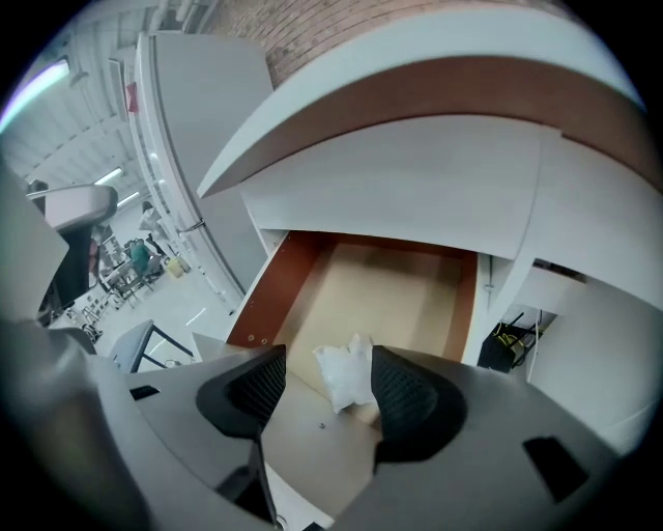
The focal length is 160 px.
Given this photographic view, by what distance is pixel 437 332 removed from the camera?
0.624ft

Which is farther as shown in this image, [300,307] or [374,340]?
[300,307]

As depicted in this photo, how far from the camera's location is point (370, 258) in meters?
0.29

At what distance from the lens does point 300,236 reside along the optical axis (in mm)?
294

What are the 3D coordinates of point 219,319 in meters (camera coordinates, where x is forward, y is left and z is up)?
(1.060, 0.878, -0.414)

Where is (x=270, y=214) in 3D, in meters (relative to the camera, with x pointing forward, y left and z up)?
(0.201, 0.081, 0.074)

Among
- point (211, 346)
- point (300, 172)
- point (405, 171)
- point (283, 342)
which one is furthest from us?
point (283, 342)

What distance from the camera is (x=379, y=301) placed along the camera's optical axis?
0.25m

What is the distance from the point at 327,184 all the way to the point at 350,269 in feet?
0.63

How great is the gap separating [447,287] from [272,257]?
0.29m

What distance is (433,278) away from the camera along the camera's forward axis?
0.23 metres

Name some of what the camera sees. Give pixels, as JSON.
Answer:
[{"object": "crumpled white wad", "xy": [348, 376]}]

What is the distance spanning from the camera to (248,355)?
69mm

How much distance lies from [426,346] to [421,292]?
8.2cm

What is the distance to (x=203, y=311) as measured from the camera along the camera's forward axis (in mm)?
1165

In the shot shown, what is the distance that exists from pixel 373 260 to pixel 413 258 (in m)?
0.07

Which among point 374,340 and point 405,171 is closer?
point 405,171

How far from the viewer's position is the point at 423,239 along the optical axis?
0.340ft
